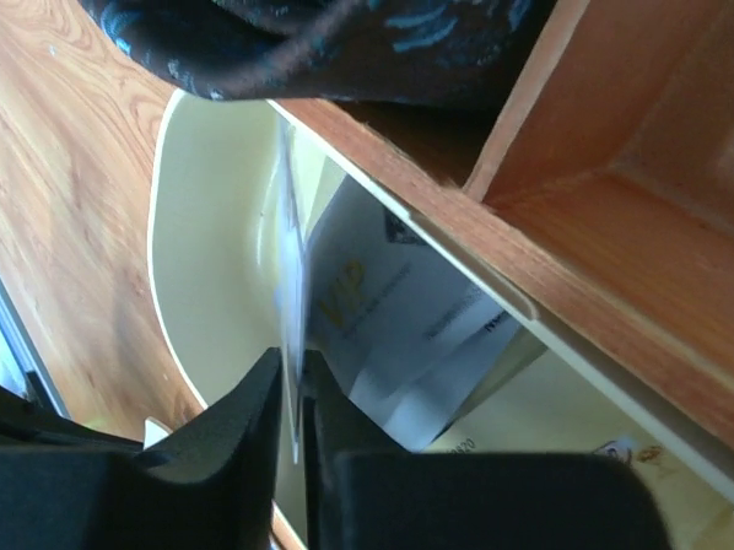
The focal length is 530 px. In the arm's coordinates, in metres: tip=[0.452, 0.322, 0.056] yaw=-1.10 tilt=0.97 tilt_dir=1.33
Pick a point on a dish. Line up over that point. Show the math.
Dish: pixel (206, 221)
Going straight down, the gripper lands at: (357, 337)
Error right in the picture ≈ -0.042 m
Error up in the picture ≈ 0.035 m
Picture right, in the arm's axes = (cos(yaw), sin(yaw)) = (cos(-1.10), sin(-1.10)) = (0.454, -0.891)
Picture up, in the arm's axes = (-sin(yaw), cos(yaw)) = (0.891, 0.454)
Move = error right × picture right + error up × picture up = -0.042 × (0.454, -0.891) + 0.035 × (0.891, 0.454) = (0.012, 0.053) m
Target = tip + move = (0.452, 0.322) + (0.012, 0.053) = (0.464, 0.375) m
Length of the move = √(0.012² + 0.053²) = 0.054 m
Lined up before the move (within 0.02 m)? 0.054 ≥ 0.02, so no
